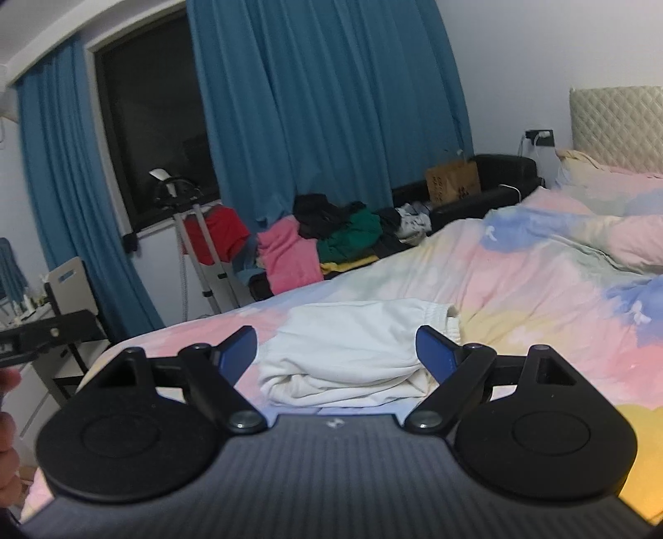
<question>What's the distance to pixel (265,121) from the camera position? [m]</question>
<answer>1.63 m</answer>
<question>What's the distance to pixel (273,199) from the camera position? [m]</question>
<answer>1.76 m</answer>
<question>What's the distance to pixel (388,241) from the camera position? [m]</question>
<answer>1.38 m</answer>
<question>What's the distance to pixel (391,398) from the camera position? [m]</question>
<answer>0.46 m</answer>
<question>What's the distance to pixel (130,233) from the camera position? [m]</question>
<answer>1.73 m</answer>
